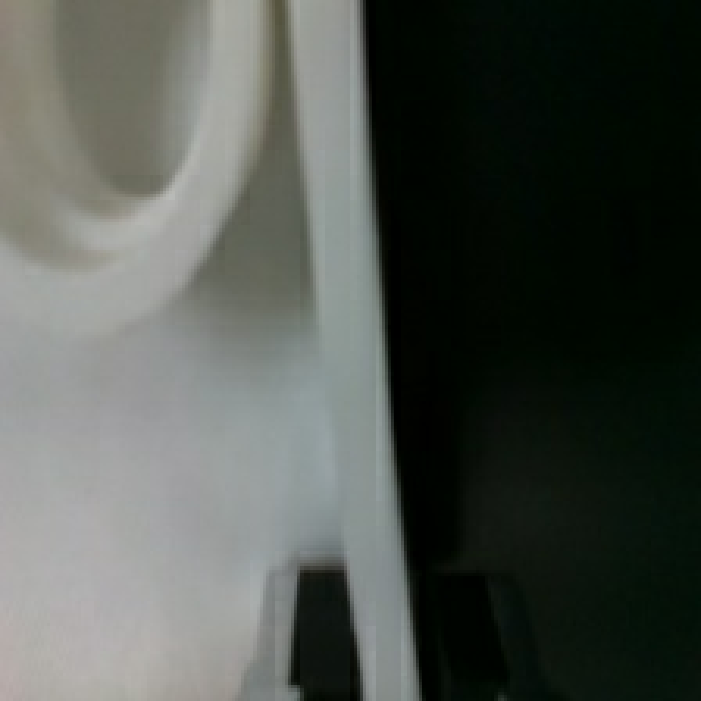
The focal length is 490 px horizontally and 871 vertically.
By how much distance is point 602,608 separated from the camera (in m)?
0.103

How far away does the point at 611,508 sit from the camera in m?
0.100

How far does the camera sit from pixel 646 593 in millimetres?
104

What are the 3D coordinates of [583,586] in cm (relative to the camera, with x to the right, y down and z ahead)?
(4.7, 2.8, 10.2)

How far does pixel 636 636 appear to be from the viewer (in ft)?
0.346

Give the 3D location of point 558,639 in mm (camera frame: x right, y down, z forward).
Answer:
(42, 35, 104)

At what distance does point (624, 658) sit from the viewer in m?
0.106

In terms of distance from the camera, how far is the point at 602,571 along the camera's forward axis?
0.335 feet

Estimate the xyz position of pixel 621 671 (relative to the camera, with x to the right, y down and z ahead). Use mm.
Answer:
(57, 39, 106)

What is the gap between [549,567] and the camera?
101 mm

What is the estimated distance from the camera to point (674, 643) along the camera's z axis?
0.107m

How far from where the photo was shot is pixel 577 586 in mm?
102
